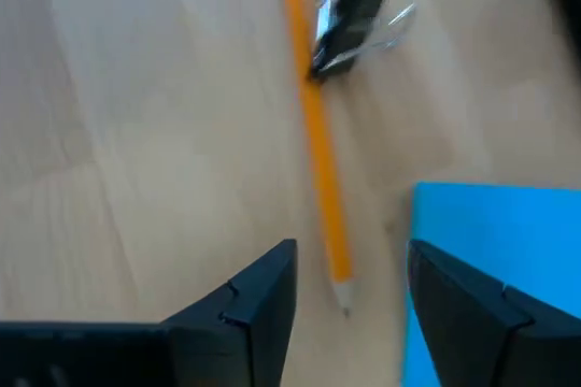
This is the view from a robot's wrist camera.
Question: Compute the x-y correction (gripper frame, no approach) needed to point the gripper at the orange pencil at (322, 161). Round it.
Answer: Left: 1 centimetre and up: 2 centimetres

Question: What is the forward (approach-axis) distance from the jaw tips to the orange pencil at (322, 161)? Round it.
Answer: Approximately 3 centimetres

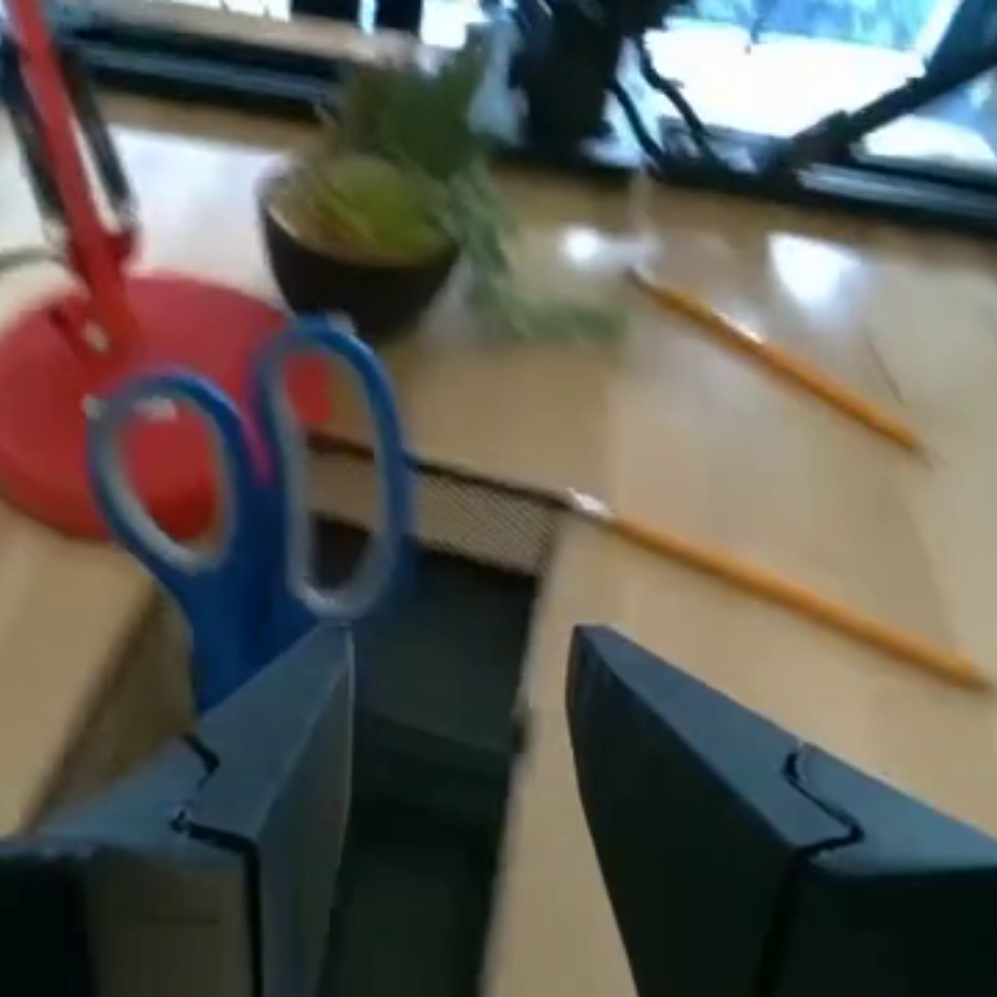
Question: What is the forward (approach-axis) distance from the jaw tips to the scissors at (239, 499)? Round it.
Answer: Approximately 10 centimetres

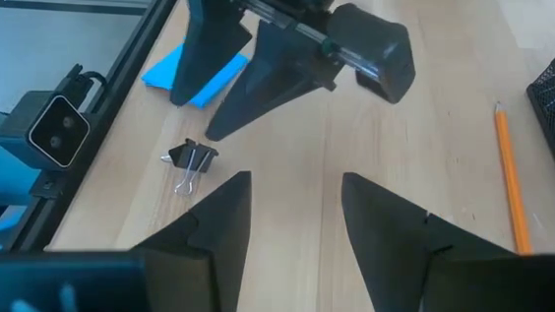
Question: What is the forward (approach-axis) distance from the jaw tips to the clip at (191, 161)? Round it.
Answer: Approximately 11 centimetres

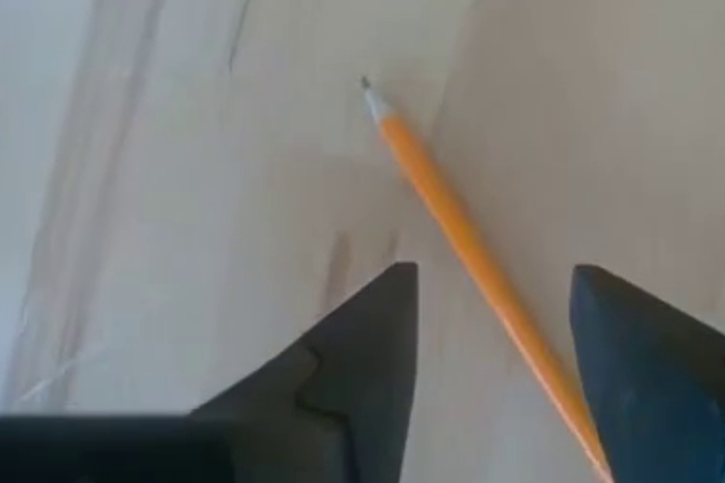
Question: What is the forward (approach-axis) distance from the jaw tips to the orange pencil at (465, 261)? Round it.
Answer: Approximately 6 centimetres

